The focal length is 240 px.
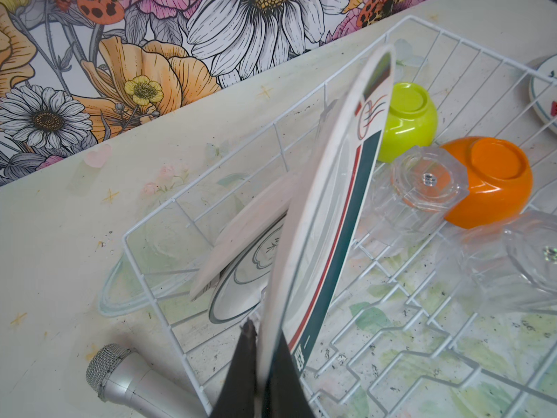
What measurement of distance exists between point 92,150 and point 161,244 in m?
0.243

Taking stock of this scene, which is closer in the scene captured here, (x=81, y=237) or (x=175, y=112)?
(x=81, y=237)

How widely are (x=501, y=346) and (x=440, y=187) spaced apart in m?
0.189

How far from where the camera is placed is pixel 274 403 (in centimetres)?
6.4

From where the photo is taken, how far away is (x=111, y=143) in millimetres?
422

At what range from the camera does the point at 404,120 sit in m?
0.307

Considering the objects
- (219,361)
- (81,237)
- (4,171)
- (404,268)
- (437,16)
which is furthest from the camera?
(437,16)

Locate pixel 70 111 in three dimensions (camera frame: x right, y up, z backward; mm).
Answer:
(-366, 159, -383)

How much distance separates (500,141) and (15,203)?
2.381 feet

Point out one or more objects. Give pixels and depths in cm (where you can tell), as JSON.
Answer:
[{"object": "silver cylinder", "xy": [127, 374], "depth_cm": 24.6}, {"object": "dark-rimmed plate", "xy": [327, 217]}]

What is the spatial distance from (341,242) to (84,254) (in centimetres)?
39.1

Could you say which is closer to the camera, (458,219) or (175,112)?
(458,219)

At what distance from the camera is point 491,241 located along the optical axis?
0.222 metres

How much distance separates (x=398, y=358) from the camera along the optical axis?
0.911 feet

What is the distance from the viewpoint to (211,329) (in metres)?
0.297

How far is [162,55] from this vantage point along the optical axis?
0.382 m

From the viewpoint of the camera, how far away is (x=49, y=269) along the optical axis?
0.338m

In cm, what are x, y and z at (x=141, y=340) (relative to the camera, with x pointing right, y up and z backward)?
(-17.7, -15.7, -29.6)
